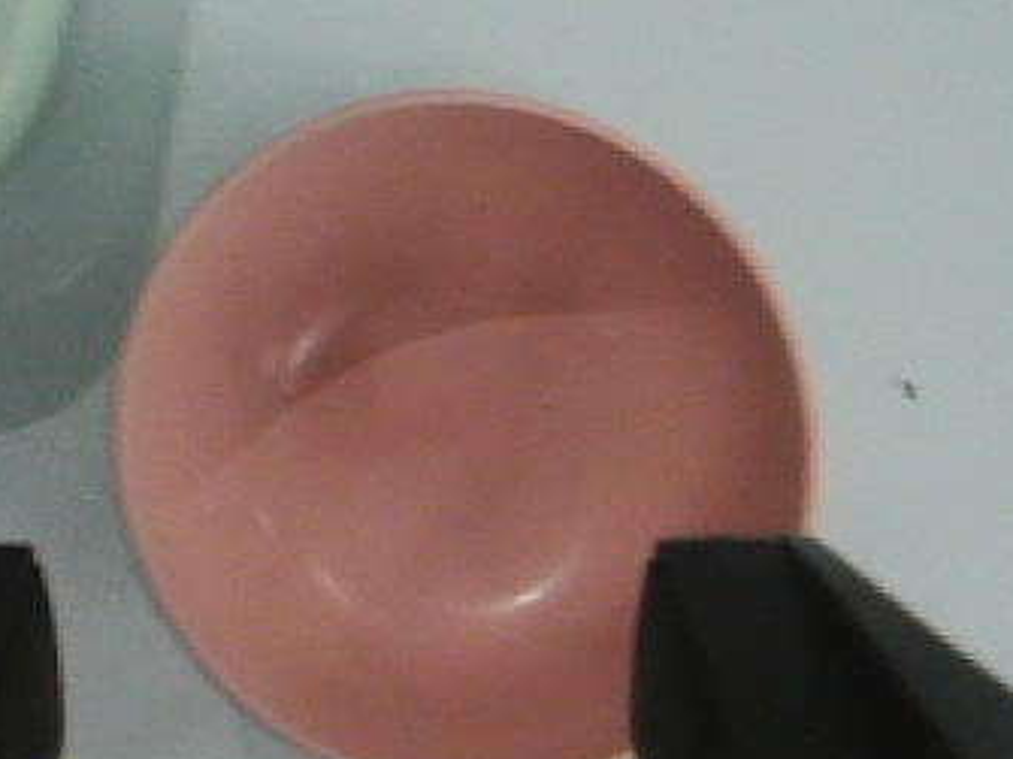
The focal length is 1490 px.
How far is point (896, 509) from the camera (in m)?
0.333
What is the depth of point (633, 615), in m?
0.308
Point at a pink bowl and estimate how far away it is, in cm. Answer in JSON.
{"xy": [458, 439], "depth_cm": 33.4}
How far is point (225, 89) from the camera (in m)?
0.368
